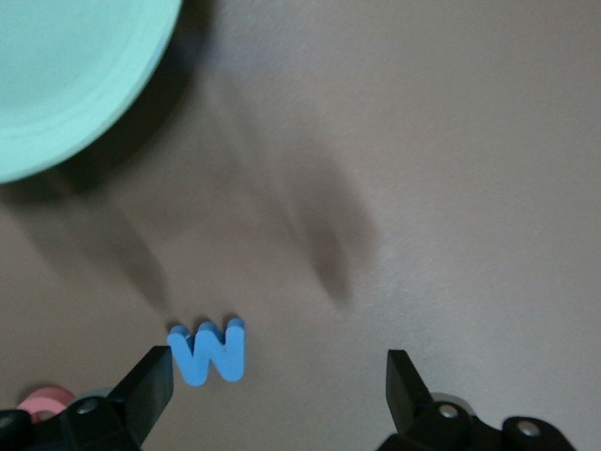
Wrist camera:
Prompt: How far does the camera sit from the point at <534, 247> (inches)? Just the number.
Response: 7.2

Prompt: How far does the camera sit from the point at <92, 209> (inches)? Just the number.
Response: 6.7

Prompt: How far does the camera sit from the point at <37, 177> (inches)? Just the number.
Response: 6.5

